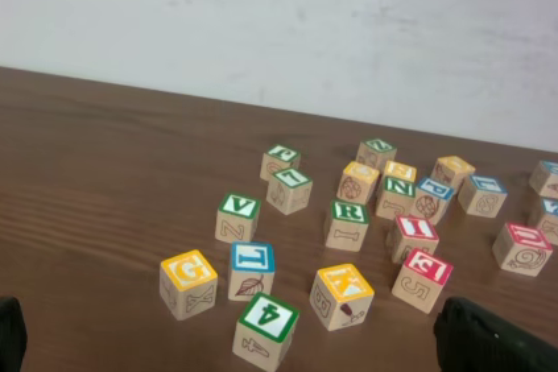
**Question:** Would moving the gripper rightward in the image take it from the blue-faced cube @ 483,194 toward the animal-picture cube @ 187,273?
**Answer:** no

**Question:** To guard the animal-picture cube @ 187,273 against a sideways collision with the blue-faced cube @ 483,194, on which side of the animal-picture cube @ 187,273 should a bumper go, left or right?
**Answer:** right

**Question:** If the image were displayed upside down on a monitor, which of the blue-faced cube @ 483,194 or the animal-picture cube @ 187,273 would a viewer see further up the screen?
**Answer:** the animal-picture cube

**Question:** Judging sizes from this photo as if everything were the same distance away, would you overestimate or underestimate the size of the animal-picture cube @ 187,273 relative to the blue-faced cube @ 483,194?
**Answer:** overestimate

**Question:** Calling sorted(objects, key=lambda o: o.y) on pixel coordinates with y pointing down, which is last, the blue-faced cube @ 483,194 or the animal-picture cube @ 187,273?
**Answer:** the animal-picture cube

**Question:** Which would a tape measure from the camera show a smaller reading for, the animal-picture cube @ 187,273 or the blue-faced cube @ 483,194?
**Answer:** the animal-picture cube

